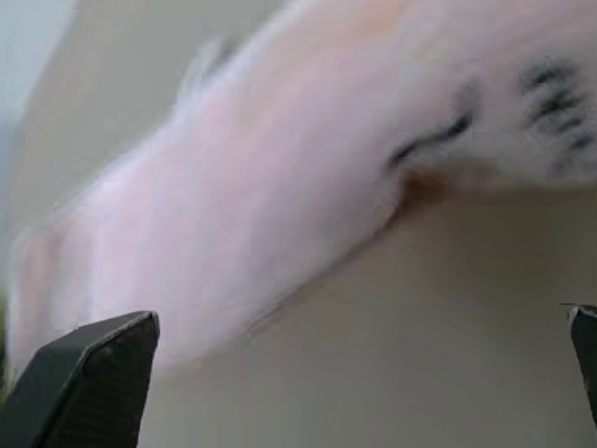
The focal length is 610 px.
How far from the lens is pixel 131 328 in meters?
0.086

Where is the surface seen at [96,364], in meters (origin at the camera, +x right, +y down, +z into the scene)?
(-0.024, 0.017, 0.071)

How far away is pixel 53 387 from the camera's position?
0.214ft

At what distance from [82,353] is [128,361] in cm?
1.3

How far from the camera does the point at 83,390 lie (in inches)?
2.64

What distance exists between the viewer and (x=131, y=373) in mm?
84

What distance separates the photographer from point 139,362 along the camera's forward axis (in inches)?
3.47

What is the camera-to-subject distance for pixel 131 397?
8.4cm

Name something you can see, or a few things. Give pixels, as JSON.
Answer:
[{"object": "towel", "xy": [454, 142]}]

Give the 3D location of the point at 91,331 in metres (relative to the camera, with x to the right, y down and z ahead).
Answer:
(-0.029, 0.015, 0.083)

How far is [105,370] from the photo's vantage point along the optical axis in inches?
2.90

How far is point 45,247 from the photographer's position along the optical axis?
1.221 feet
